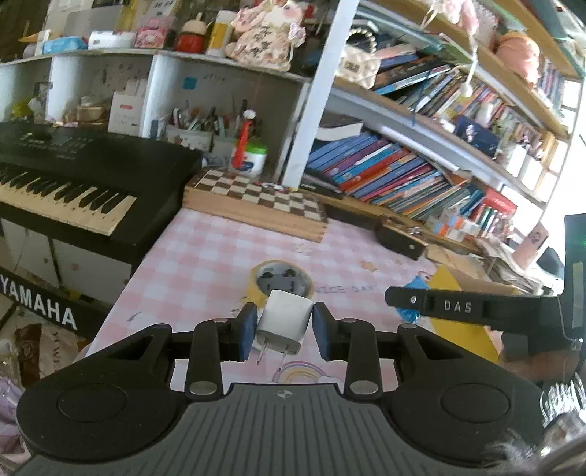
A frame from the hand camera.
depth check: the point at (449, 258) vs the charger at (284, 320), which is farther
Answer:
point at (449, 258)
How far is the point at (181, 60) located from the charger at (284, 320), in cm? Digits only.
Answer:
84.6
Out of the point at (102, 100) and the point at (444, 294), which one is the farther away?
Answer:
point at (102, 100)
How far into the scene is the point at (70, 314), counting from the camera, in cm? Digits only.
Answer:
60.5
Can you tell how far the point at (182, 55) is from the camera, in cm? Digits only.
Answer:
51.8
Give me the range from the camera to the point at (415, 214). Report lengths in cm. Digits only.
Answer:
76.5
Give me the range from the camera to the point at (181, 60). Report lengths in cm. Digits only.
Answer:
65.1
